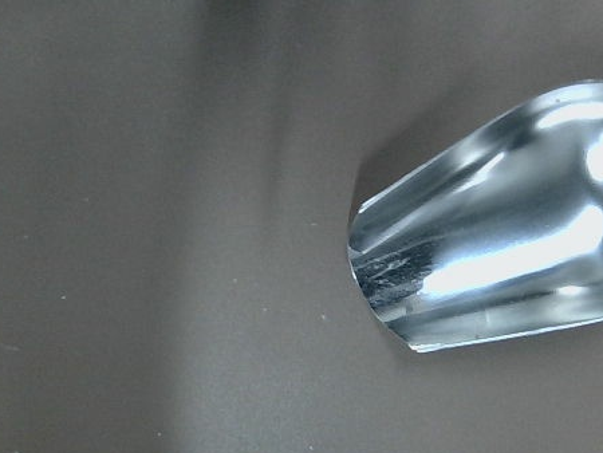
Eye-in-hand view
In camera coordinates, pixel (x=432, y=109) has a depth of 10.7 inches.
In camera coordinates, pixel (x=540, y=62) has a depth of 10.7 inches.
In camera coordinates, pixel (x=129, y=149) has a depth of 10.7 inches.
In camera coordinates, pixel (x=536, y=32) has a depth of 10.6 inches.
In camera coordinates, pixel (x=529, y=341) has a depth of 11.1 inches.
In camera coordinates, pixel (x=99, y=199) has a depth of 10.8 inches.
